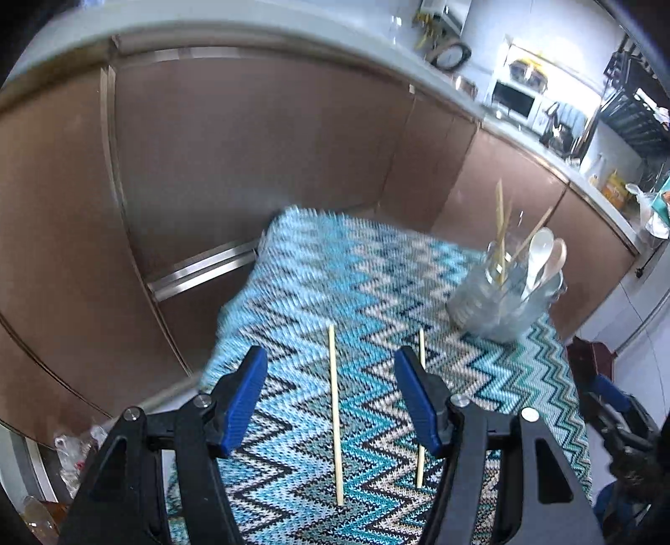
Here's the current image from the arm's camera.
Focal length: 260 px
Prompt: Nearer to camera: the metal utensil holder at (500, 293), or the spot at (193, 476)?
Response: The spot at (193, 476)

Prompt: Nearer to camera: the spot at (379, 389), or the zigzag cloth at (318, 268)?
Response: The spot at (379, 389)

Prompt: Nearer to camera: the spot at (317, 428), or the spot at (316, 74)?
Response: The spot at (317, 428)

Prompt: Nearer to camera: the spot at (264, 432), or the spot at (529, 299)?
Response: The spot at (264, 432)

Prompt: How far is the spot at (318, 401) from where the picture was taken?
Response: 226 mm

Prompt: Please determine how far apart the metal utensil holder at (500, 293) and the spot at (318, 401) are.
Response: 247 mm

